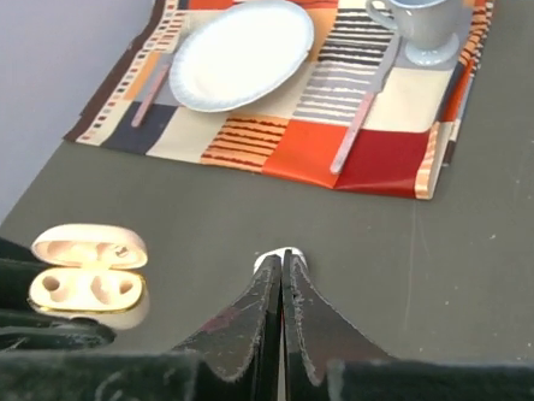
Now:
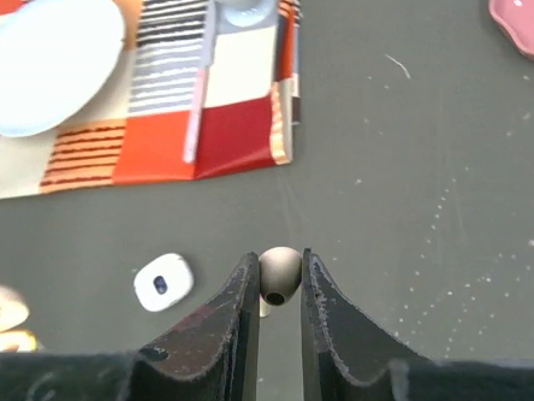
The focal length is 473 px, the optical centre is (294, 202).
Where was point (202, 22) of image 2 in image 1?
[382, 52]
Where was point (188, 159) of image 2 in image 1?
[334, 170]
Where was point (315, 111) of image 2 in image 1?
[468, 158]
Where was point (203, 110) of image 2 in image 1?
[361, 130]
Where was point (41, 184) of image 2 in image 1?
[202, 156]
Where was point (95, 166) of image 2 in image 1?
[251, 153]
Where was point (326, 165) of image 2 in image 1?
[464, 212]
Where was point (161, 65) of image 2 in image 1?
[334, 81]
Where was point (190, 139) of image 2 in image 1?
[341, 152]
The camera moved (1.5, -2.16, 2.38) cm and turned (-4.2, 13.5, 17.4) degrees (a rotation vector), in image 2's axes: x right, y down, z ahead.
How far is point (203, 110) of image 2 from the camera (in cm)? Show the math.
Same point in image 1: (361, 130)
Lens distortion: small
With the camera's turn undone = (361, 130) rotated by (4.2, -13.5, -17.4) degrees = (220, 94)
Disparity in x = 220 - 203 = 17 px
Pixels from centre = 220 - 294 = -74 px
Depth = (focal length × move right - pixels from centre × move ahead) / disparity = (473 × 1.5 - (-74) × 2.38) / 17 = (709.5 - (-176.12)) / 17 = 885.62 / 17 = 52.1 cm
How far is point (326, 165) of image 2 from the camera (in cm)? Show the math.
Same point in image 1: (464, 212)
Lens distortion: small
With the camera's turn undone = (464, 212) rotated by (4.2, -13.5, -17.4) degrees = (338, 146)
Disparity in y = 146 - 165 = -19 px
Pixels from centre = 146 - 202 = -56 px
Depth = (focal length × move down - pixels from centre × move ahead) / disparity = (473 × (-2.16) - (-56) × 2.38) / (-19) = (-1021.68 - (-133.28)) / (-19) = -888.4 / (-19) = 46.8 cm
